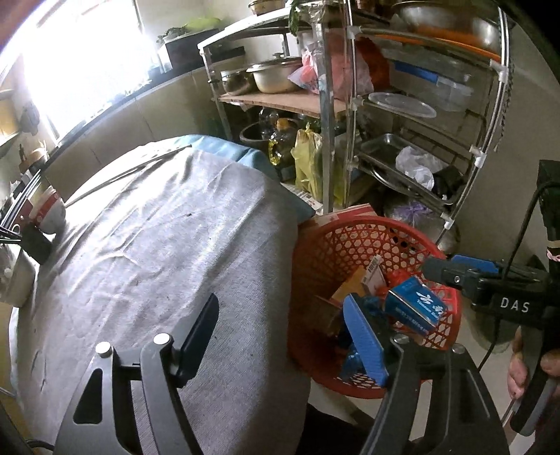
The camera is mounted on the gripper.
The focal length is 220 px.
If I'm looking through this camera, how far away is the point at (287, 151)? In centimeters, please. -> 78.8 cm
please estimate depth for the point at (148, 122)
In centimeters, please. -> 110.7 cm
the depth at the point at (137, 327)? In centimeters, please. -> 18.3 cm
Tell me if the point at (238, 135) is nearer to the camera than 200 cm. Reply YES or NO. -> YES
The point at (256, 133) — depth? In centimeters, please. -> 101.3 cm
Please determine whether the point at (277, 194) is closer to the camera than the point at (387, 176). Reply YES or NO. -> YES
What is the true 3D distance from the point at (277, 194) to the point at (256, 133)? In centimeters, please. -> 90.7 cm
